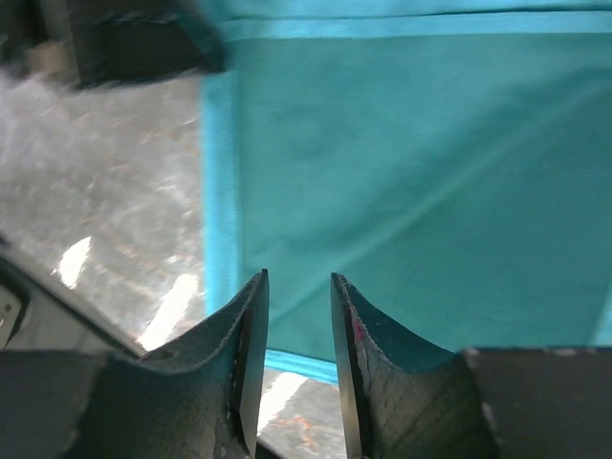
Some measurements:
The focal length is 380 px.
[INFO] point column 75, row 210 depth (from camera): 27.2 centimeters.
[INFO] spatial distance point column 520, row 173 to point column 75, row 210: 29.2 centimeters.
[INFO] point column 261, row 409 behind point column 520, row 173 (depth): 9.1 centimeters.
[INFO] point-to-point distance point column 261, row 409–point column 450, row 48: 26.9 centimeters.
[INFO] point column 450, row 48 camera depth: 18.3 centimeters.
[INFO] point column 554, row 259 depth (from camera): 19.9 centimeters.
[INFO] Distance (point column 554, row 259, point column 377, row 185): 10.3 centimeters.
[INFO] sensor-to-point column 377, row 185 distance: 21.2 centimeters.
